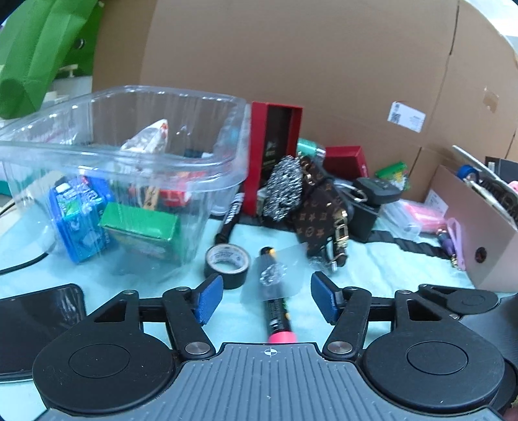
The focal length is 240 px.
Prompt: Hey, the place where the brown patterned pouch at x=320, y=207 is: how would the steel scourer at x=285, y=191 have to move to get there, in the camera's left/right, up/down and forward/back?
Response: Right by 3.8cm, down by 1.9cm and back by 1.4cm

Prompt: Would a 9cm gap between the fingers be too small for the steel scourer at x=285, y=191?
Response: No

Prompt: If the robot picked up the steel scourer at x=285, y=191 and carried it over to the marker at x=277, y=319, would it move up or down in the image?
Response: Down

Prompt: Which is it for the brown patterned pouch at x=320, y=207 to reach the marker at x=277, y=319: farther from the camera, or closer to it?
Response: Closer

